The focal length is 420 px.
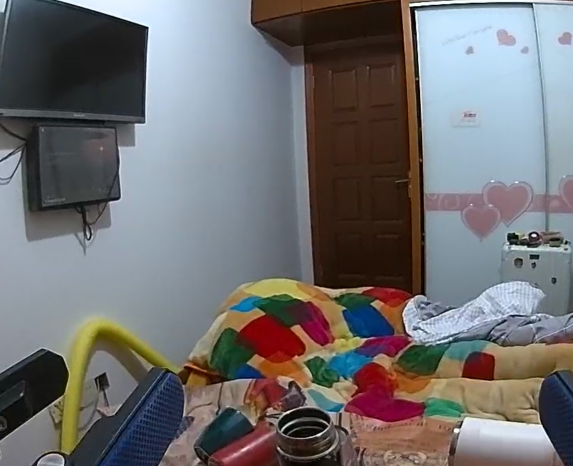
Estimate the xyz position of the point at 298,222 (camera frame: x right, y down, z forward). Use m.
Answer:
(0.094, -0.082, 3.375)

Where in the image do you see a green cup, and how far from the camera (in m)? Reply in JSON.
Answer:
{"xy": [223, 430], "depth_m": 0.596}

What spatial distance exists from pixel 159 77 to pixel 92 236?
0.831m

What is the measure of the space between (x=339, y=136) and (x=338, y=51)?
0.684 m

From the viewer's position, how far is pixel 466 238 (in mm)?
2252

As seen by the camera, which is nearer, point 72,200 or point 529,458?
point 529,458

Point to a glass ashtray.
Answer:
(405, 464)

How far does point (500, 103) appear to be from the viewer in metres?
2.067

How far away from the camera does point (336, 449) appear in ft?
1.155

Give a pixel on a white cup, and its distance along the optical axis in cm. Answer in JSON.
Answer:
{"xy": [502, 449], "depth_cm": 43.4}

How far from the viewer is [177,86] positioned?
2.025 meters

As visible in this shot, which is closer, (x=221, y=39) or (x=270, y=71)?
(x=221, y=39)

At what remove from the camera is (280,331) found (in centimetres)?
111.7

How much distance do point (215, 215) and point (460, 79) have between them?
5.196 feet

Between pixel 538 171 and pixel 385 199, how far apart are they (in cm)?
122.3

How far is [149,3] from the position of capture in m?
1.760

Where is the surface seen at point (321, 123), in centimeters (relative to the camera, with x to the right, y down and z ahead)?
(25.7, -84.3, 320.6)

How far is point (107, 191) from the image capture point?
155.1 centimetres

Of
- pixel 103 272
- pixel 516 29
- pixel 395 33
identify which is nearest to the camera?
pixel 103 272

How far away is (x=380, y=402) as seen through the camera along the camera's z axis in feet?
2.794
